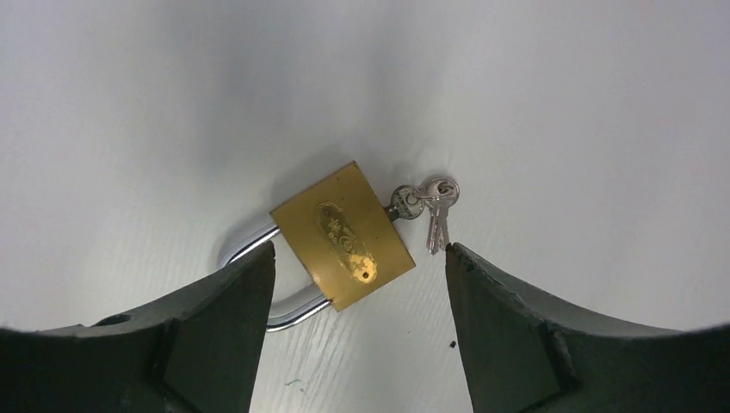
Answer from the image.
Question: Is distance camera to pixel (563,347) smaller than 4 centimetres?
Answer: Nope

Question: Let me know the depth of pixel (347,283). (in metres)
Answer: 0.191 metres

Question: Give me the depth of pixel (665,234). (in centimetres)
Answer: 24.0 centimetres

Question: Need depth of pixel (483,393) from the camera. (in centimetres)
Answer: 10.3 centimetres

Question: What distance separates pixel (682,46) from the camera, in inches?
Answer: 8.3 inches

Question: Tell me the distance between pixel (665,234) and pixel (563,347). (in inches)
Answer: 9.6 inches

